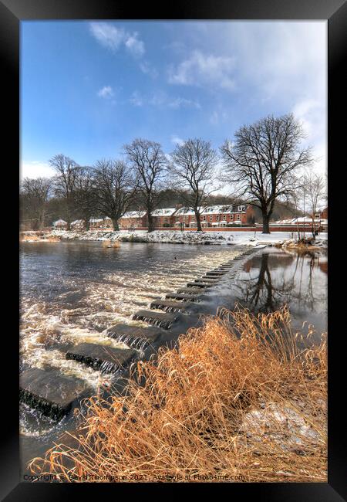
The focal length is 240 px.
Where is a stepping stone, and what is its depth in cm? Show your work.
Position in the image: (102, 357)
Opposite edges: (66, 353), (133, 359)
Size in pixels = sqrt((133 - 66)^2 + (359 - 353)^2) = 67 px
Physical size ≈ 85.0 cm
Depth = focal length * physical size / size in pixels = 240 * 85.0 / 67 = 304.5 cm
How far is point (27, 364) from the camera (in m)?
3.042
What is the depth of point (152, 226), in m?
4.227
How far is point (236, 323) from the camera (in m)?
3.493
